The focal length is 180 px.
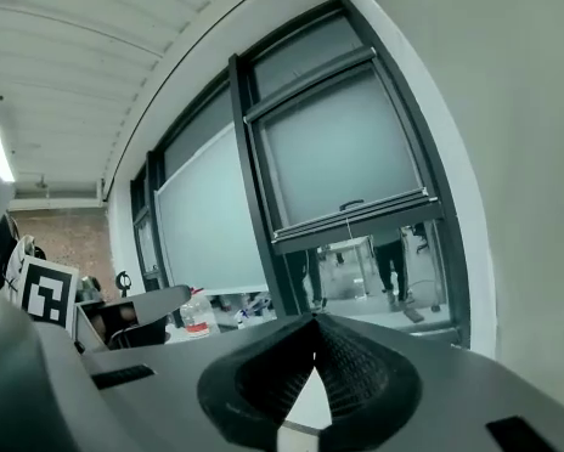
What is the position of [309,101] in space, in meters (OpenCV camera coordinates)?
(0.138, -0.726, 0.942)

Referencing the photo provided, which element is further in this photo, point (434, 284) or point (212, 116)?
point (212, 116)

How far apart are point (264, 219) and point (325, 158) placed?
0.47 m

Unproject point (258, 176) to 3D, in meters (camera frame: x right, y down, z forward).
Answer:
(-0.141, -0.285, 1.060)

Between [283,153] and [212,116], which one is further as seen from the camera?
[212,116]

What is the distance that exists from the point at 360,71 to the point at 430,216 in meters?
0.81

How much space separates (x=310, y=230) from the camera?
90.0 centimetres

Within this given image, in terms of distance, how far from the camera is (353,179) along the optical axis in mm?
833

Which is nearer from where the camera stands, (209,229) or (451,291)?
(451,291)

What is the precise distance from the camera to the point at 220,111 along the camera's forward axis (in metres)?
1.47

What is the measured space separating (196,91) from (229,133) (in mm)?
729

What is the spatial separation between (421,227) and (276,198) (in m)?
0.79

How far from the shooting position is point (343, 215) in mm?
802

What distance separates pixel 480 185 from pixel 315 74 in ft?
3.07

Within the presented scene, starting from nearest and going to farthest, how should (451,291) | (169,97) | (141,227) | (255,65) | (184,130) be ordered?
1. (451,291)
2. (255,65)
3. (169,97)
4. (184,130)
5. (141,227)

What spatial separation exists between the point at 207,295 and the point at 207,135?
141.2 cm

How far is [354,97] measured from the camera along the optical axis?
0.80m

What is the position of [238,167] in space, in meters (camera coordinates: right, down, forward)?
(-0.304, -0.405, 1.250)

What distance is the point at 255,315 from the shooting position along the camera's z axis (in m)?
1.30

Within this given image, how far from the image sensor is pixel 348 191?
85.1cm

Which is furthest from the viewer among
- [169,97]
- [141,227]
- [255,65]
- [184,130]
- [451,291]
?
[141,227]

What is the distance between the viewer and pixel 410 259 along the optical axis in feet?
2.43

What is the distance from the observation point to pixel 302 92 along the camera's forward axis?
89.1 centimetres
